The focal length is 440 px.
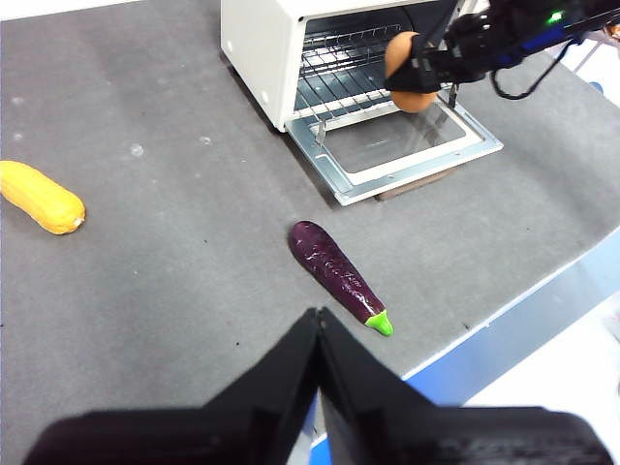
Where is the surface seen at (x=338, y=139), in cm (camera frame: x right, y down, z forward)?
(3.2, -14.0, 66.2)

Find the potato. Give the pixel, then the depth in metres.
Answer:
(414,101), 0.568 metres

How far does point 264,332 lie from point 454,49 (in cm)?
37.1

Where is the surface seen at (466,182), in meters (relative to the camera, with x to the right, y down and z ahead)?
(0.222, -0.075, 0.656)

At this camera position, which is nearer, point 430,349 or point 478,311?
point 430,349

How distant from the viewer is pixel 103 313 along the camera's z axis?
0.460m

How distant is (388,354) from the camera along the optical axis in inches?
19.11

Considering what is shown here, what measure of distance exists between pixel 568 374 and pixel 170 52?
72.4 cm

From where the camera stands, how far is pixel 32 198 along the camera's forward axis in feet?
1.580

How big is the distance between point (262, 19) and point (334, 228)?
27.3 centimetres

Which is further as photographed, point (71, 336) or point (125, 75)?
point (125, 75)

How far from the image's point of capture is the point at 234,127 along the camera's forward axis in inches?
25.28

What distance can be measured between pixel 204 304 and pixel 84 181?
227 mm

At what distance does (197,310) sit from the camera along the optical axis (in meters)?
0.478

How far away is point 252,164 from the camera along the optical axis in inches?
23.96

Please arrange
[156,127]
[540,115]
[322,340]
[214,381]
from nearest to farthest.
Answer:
[322,340] → [214,381] → [156,127] → [540,115]

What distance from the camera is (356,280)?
49.3 cm

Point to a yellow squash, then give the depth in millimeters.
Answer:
(39, 197), 481 millimeters

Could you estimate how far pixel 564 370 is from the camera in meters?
0.511
